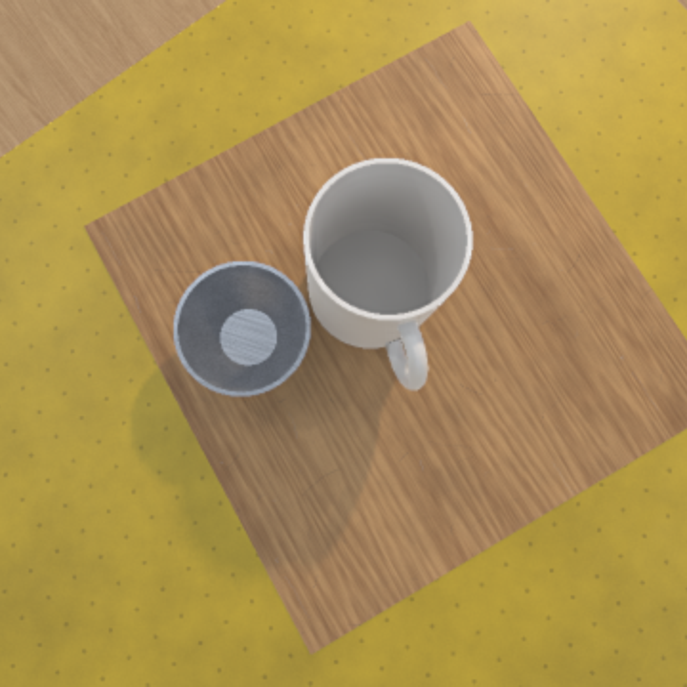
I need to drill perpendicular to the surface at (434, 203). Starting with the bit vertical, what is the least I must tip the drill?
about 90°
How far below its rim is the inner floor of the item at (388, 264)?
about 9.7 centimeters
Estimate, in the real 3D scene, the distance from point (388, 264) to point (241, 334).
about 10.7 centimeters
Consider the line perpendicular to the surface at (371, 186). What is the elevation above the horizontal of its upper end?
about 0°
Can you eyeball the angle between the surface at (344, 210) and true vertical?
about 1°
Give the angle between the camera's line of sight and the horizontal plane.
about 81°
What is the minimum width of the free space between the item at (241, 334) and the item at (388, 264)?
about 0.5 centimeters
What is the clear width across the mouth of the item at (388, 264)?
about 7.8 centimeters
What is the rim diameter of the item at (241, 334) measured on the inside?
about 7.5 centimeters
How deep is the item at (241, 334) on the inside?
about 3.4 centimeters
